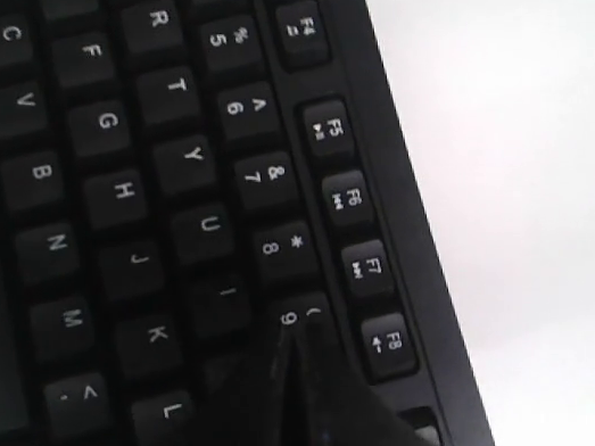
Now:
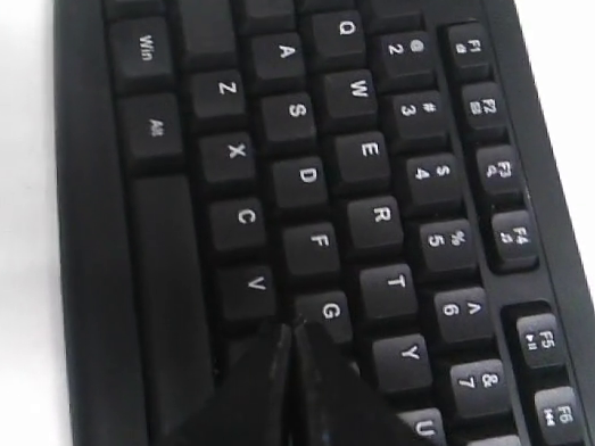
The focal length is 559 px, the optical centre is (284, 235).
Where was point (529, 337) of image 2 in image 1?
[319, 126]
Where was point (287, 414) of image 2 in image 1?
on the gripper
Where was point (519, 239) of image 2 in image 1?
[307, 26]
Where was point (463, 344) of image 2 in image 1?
[252, 140]
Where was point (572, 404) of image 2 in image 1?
[365, 188]
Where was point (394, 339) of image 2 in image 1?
[176, 142]
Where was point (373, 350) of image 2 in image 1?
[155, 155]
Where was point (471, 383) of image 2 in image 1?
[259, 178]
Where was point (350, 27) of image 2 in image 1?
out of view
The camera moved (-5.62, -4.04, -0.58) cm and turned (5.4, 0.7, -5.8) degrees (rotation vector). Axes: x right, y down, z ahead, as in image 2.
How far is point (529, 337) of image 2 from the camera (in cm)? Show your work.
Same point in image 1: (319, 126)
Lens distortion: small
Without the rotation = (319, 126) rotated by (-5.4, -0.7, 5.8) degrees = (320, 184)
Parallax in x = 320 − 529 = -209 px
Pixels from centre = 320 − 284 = 36 px
Depth = (focal length × move right − pixels from centre × move ahead) ÷ parallax = (559 × (-5.62) − 36 × (-0.58)) ÷ (-209) = (-3141.58 − (-20.88)) ÷ (-209) = -3120.7 ÷ (-209) = 14.9 cm
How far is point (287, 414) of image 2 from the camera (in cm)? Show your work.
Same point in image 1: it moves with the camera, so can't triangulate
Depth ≈ 9.8 cm
